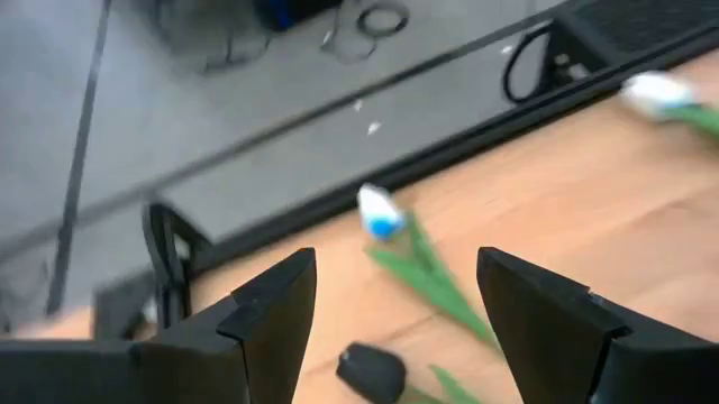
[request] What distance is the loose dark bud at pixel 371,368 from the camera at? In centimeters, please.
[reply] approximately 24.1 centimeters
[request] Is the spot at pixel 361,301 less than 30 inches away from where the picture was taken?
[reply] yes
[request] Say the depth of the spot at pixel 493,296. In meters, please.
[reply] approximately 0.094 meters
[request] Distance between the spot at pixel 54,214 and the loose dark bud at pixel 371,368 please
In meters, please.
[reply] approximately 2.187 meters
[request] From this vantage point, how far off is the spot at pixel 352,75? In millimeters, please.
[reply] approximately 1870 millimeters
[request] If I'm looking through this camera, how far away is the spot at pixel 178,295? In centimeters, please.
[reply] approximately 31.7 centimeters
